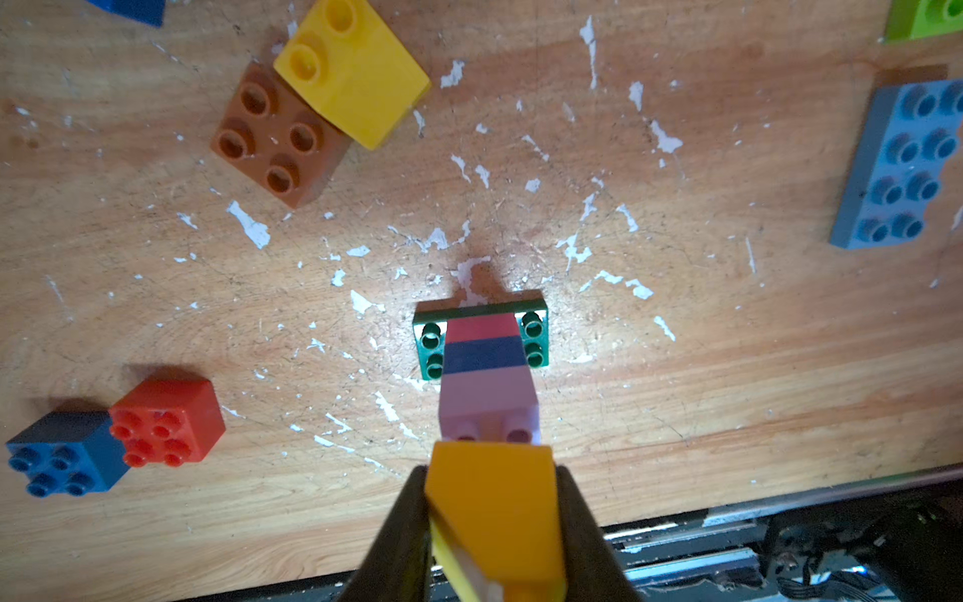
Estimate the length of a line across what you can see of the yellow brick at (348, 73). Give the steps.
True span ≈ 3.1 cm
Opposite edges: (316, 111), (388, 27)
Apparent span = √((388 − 316)² + (111 − 27)²) = 111 px
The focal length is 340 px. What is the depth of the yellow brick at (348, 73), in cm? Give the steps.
Distance = focal length × true span / apparent span = 340 × 3.1 / 111 = 9.5 cm
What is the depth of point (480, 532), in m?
0.073
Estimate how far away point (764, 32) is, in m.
0.128
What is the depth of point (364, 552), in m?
0.066
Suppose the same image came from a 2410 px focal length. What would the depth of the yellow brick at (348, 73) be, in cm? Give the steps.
Distance = focal length × true span / apparent span = 2410 × 3.1 / 111 = 67.3 cm
